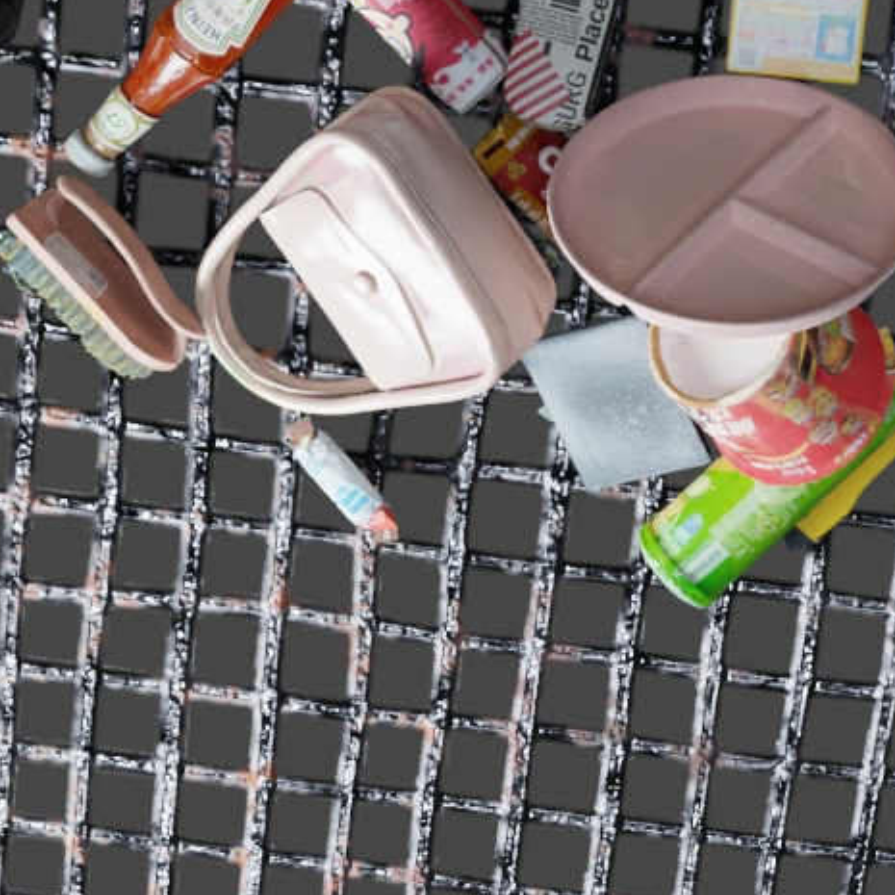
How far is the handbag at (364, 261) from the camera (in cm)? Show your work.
Endpoints: (239, 384), (494, 188)
Physical size ≈ 21.0 cm
Apparent size = √((494 − 239)² + (384 − 188)²) = 322 px
Focal length ≈ 1770 px
Distance from the camera = focal length × physical size / apparent size = 1770 × 21.0 / 322 = 115.4 cm
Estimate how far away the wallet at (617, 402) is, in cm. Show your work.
Endpoints: (574, 330), (647, 479)
Physical size ≈ 11.1 cm
Apparent size = √((647 − 574)² + (479 − 330)²) = 166 px
Distance from the camera = focal length × physical size / apparent size = 1770 × 11.1 / 166 = 118.4 cm
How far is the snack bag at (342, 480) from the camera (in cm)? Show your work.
Endpoints: (288, 421), (395, 541)
Physical size ≈ 11.0 cm
Apparent size = √((395 − 288)² + (541 − 421)²) = 161 px
Distance from the camera = focal length × physical size / apparent size = 1770 × 11.0 / 161 = 120.9 cm
